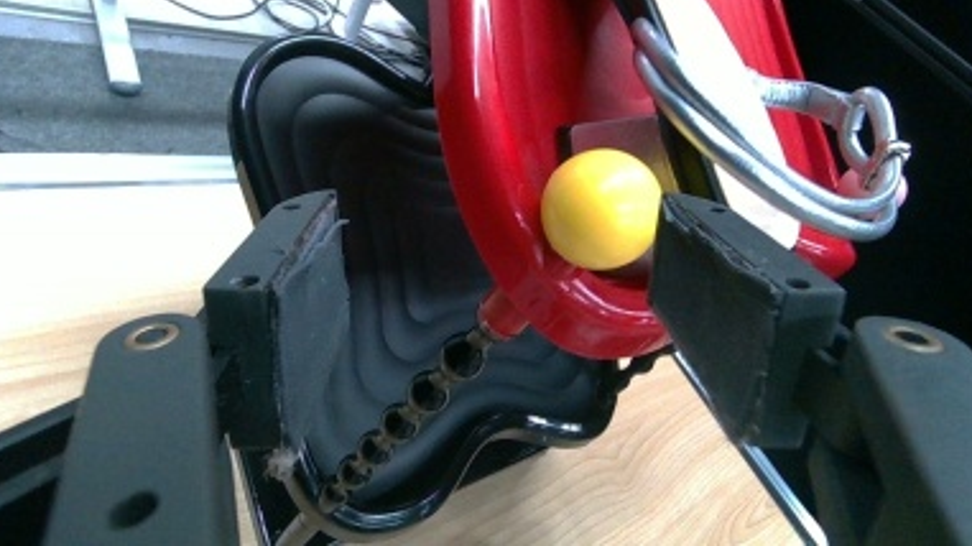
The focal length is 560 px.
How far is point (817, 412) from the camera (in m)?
0.071
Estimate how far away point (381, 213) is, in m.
0.363
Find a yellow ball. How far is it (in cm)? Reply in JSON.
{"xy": [600, 192], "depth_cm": 13.8}
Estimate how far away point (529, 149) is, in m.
0.172
